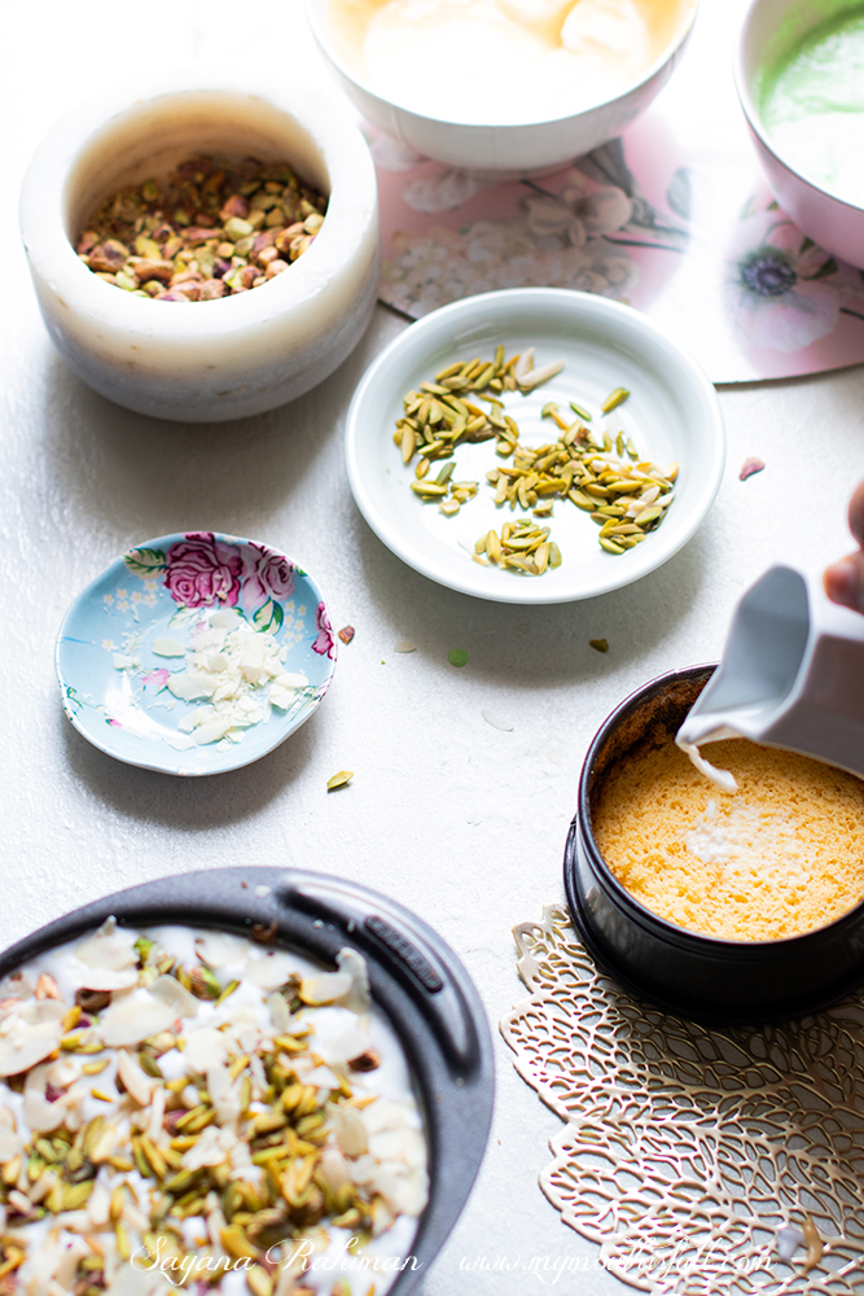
Prompt: What is the distance between the pink floral plate @ (196, 653) and the white ceramic round dish @ (587, 381), measured point to point?
(A) 4 inches
(B) 7 inches
(C) 2 inches
Response: B

Prompt: Check whether the distance from the camera to the white ceramic round dish @ (587, 381) is below 10 inches.
(A) Yes
(B) No
Response: B

Prompt: Okay, point (149, 477) versus point (205, 997): which one's closer to the camera?
(A) point (149, 477)
(B) point (205, 997)
Response: B

Prompt: Range to the pink floral plate @ (196, 653)?
(A) 64 inches
(B) 13 inches
(C) 37 inches
(D) 22 inches
Response: D

Prompt: How far away from the viewer does point (771, 534) sit?
(A) 23 inches
(B) 88 inches
(C) 171 inches
(D) 45 inches
Response: A

